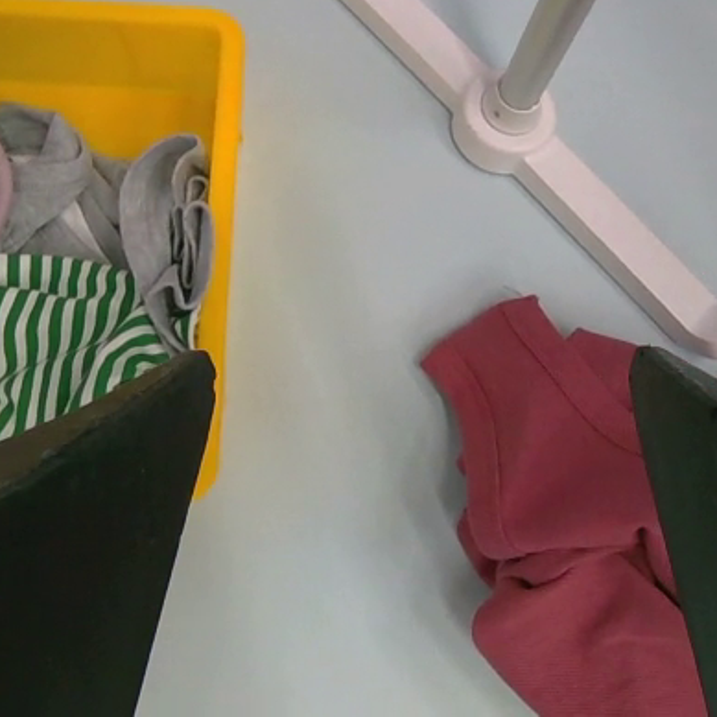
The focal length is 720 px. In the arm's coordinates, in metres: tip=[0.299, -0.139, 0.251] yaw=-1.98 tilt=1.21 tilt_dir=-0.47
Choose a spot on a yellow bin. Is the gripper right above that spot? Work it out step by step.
Yellow bin: pixel (137, 72)
Spot straight below the gripper: (362, 461)
Error right in the image ~ -0.131 m
Error up in the image ~ 0.209 m
Image right, in the arm's axes = (cos(yaw), sin(yaw)) = (cos(-1.98), sin(-1.98)) = (-0.398, -0.917)
Image up, in the arm's axes = (-sin(yaw), cos(yaw)) = (0.917, -0.398)
Move = error right * image right + error up * image up = -0.131 * (-0.398, -0.917) + 0.209 * (0.917, -0.398) = (0.244, 0.037) m
Target = tip + move = (0.299, -0.139) + (0.244, 0.037) = (0.543, -0.102) m
Distance to move = sqrt(0.244**2 + 0.037**2) = 0.247 m
Lined up (within 0.02 m)? 0.247 >= 0.02, so no
